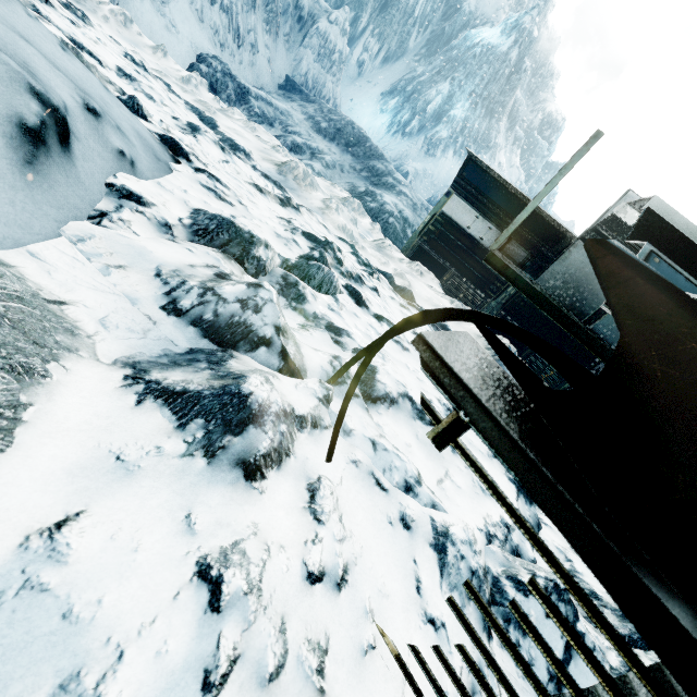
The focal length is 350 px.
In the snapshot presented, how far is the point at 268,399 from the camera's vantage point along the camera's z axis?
1.26 metres

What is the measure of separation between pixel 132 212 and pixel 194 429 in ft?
5.34

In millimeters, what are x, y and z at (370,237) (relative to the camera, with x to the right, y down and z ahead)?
(836, -4141, 13055)

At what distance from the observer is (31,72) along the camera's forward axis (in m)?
1.67

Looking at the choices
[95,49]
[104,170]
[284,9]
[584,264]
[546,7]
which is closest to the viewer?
[104,170]

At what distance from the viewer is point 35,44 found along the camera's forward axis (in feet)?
6.56

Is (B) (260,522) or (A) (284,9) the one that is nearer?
(B) (260,522)

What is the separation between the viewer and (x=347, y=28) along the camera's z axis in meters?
24.1

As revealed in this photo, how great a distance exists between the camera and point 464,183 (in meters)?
10.4

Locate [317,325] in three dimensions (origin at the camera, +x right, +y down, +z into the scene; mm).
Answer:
(-235, -177, 2639)

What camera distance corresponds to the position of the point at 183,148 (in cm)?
351

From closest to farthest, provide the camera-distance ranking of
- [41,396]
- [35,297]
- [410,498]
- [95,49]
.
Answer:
[41,396]
[35,297]
[410,498]
[95,49]

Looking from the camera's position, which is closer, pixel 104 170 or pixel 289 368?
pixel 289 368

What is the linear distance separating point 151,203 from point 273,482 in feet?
6.51

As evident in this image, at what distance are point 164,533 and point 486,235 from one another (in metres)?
11.8

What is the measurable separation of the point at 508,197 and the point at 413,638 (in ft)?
35.8

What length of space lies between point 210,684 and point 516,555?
167 centimetres

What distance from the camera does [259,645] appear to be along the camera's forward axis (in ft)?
2.42

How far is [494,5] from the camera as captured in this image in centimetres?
3678

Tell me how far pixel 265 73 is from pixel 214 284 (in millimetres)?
24457

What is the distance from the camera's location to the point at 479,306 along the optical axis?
11547mm

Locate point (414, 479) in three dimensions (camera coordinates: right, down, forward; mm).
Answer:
(312, 621, 1649)

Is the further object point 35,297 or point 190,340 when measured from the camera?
point 190,340
